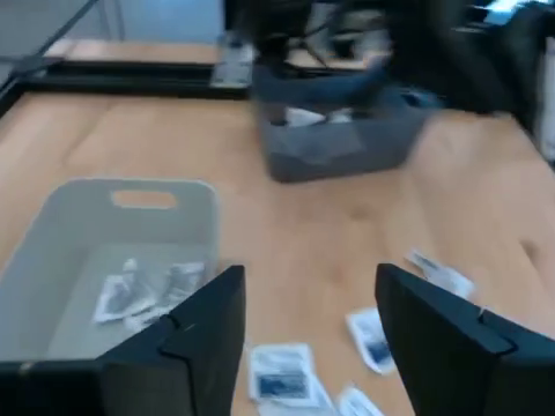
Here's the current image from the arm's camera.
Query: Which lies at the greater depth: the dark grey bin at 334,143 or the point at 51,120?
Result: point at 51,120
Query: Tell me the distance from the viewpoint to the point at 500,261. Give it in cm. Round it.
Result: 37
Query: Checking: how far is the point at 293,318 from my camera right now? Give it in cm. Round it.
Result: 32
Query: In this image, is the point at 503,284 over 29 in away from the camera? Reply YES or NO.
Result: NO
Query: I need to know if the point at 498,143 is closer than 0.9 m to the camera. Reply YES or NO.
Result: YES
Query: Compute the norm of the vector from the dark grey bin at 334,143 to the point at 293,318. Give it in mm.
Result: 191
